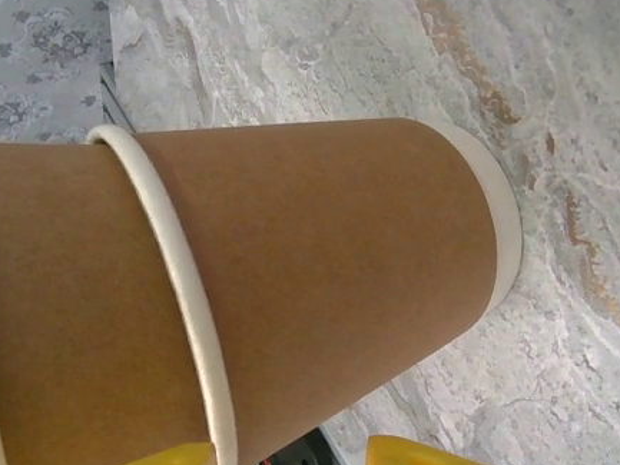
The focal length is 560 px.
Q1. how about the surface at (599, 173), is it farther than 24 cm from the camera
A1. no

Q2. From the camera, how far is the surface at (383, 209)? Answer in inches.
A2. approximately 4.8 in

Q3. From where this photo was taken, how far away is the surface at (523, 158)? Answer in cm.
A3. approximately 14.0 cm

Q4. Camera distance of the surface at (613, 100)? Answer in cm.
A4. approximately 11.8 cm

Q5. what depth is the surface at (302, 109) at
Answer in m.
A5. approximately 0.224 m

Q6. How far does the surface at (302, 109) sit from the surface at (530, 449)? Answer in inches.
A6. approximately 5.7 in

